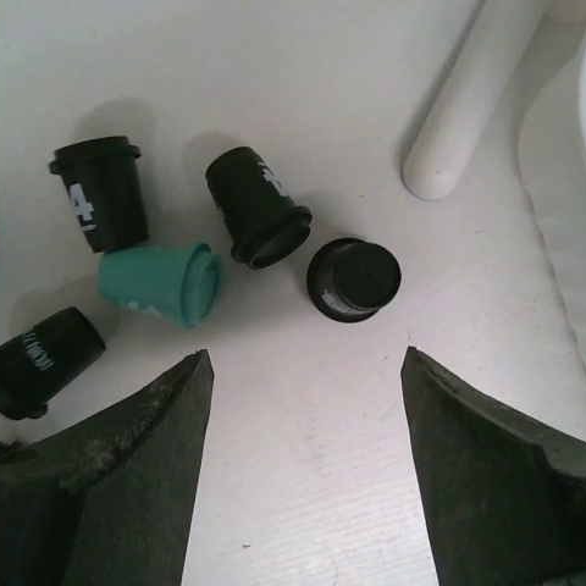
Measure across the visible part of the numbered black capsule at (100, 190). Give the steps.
Real size ≈ 4.3 cm
Edges: (90, 140), (113, 250)
Size in pixels = √((113 − 90)² + (250 − 140)²) = 112 px
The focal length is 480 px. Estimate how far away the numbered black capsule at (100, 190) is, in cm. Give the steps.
Depth = focal length × real size ÷ size in pixels = 480 × 4.3 ÷ 112 = 18.4 cm
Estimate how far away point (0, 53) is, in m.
0.210
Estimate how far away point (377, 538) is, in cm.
21.5
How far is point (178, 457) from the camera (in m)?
0.102
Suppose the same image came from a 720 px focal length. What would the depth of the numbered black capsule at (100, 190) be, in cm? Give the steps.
Depth = focal length × real size ÷ size in pixels = 720 × 4.3 ÷ 112 = 27.6 cm
